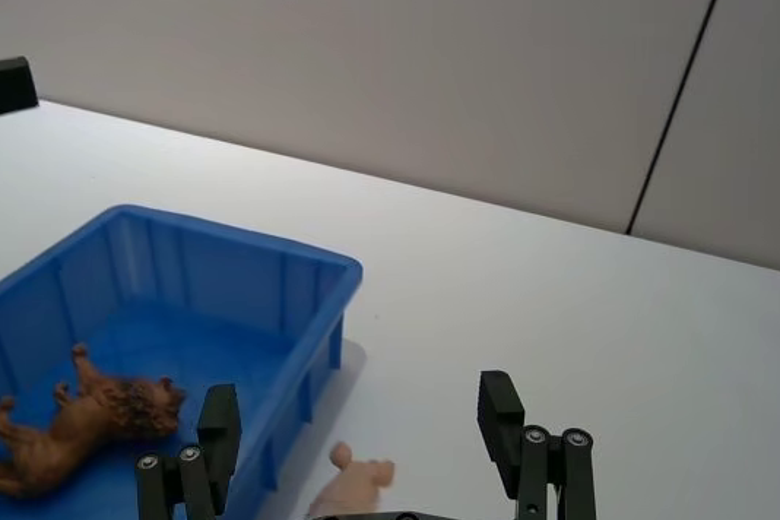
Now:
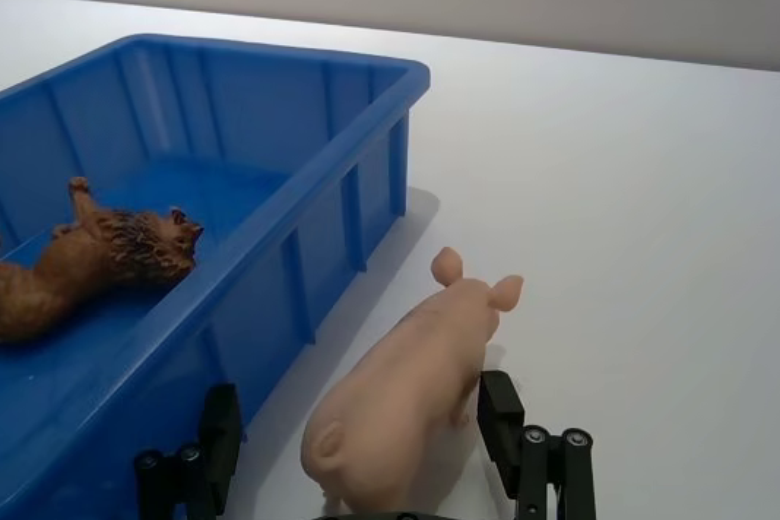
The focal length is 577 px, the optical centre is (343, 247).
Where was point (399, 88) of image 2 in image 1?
[341, 289]
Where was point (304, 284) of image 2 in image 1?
[273, 454]
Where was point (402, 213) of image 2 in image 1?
[337, 368]
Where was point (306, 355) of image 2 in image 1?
[268, 501]
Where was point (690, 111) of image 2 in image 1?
[556, 270]
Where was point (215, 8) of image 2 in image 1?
[166, 126]
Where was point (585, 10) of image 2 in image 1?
[481, 170]
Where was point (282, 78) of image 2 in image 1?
[246, 256]
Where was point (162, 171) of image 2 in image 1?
[136, 316]
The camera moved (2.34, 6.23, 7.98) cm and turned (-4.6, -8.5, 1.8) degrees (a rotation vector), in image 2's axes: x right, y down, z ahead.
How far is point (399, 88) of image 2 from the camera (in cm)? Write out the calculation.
Same point in image 1: (341, 289)
Lens distortion: small
Corrected for the turn = (341, 289) rotated by (4.6, 8.5, -1.8) degrees = (428, 241)
Disparity in y = 241 - 88 = 153 px
Pixels from centre = 241 - 247 = -6 px
Depth = (focal length * move down - pixels from centre * move ahead) / disparity = (577 * 6.23 - (-6) * 7.98) / 153 = (3594.71 - (-47.88)) / 153 = 3642.59 / 153 = 23.8 cm
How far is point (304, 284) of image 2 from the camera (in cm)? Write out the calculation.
Same point in image 1: (273, 454)
Lens distortion: small
Corrected for the turn = (273, 454) rotated by (4.6, 8.5, -1.8) degrees = (365, 403)
Disparity in y = 403 - 284 = 119 px
Pixels from centre = 403 - 247 = 156 px
Depth = (focal length * move down - pixels from centre * move ahead) / disparity = (577 * 6.23 - 156 * 7.98) / 119 = (3594.71 - 1244.88) / 119 = 2349.83 / 119 = 19.7 cm
